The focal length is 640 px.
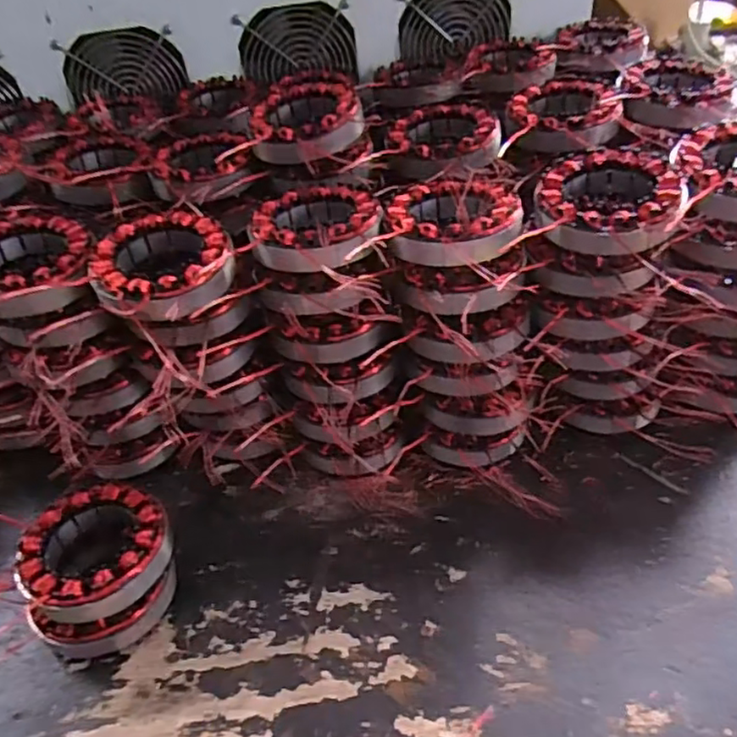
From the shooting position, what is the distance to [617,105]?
0.493 metres

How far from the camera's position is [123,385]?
1.525ft

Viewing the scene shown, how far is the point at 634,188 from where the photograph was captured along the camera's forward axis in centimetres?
42.0

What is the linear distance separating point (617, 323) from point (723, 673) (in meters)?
0.210

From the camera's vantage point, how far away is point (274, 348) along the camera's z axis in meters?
0.449

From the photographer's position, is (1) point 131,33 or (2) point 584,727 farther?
(1) point 131,33

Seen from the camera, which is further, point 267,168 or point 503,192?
point 267,168

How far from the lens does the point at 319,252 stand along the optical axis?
0.388m

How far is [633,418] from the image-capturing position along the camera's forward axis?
1.567 ft

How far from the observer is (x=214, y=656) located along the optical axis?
1.294ft

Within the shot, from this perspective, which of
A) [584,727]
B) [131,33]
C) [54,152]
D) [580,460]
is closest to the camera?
[584,727]

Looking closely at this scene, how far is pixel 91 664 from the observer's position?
39.9 centimetres

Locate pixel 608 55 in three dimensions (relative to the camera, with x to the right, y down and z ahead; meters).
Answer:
(0.225, -0.293, 0.602)

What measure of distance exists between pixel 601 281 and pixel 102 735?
0.391 meters

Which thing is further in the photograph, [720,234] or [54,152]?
[54,152]

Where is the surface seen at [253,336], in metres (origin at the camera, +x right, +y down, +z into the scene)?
(-0.079, -0.022, 0.444)

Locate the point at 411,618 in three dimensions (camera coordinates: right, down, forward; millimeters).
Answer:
(27, 156, 399)

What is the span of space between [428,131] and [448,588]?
0.354 meters

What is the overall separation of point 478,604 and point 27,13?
629mm

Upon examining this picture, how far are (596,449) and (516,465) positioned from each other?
65 mm

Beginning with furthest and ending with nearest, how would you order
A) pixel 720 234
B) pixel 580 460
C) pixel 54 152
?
pixel 54 152 → pixel 580 460 → pixel 720 234

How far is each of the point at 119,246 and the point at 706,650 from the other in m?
0.427

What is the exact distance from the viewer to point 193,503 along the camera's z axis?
49.5 cm
